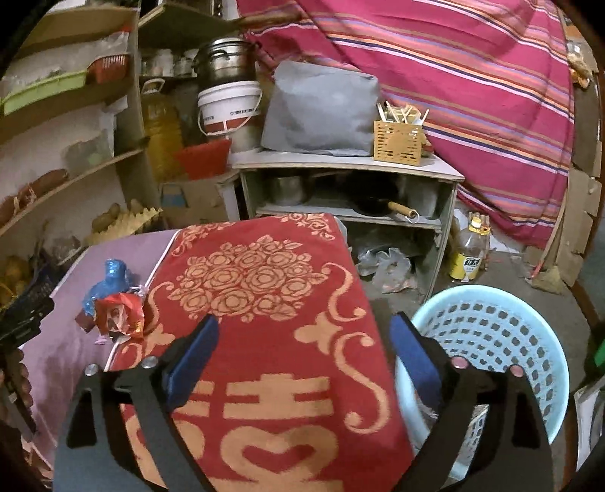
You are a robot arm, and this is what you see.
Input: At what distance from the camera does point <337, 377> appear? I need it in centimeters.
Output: 19.6 cm
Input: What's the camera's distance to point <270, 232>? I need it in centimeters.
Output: 44.2 cm
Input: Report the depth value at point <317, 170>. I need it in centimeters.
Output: 88.4 cm
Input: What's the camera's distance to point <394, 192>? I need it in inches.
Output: 30.6 in
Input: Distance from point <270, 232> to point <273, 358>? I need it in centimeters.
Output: 26.5 cm
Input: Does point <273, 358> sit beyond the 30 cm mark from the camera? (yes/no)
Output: no
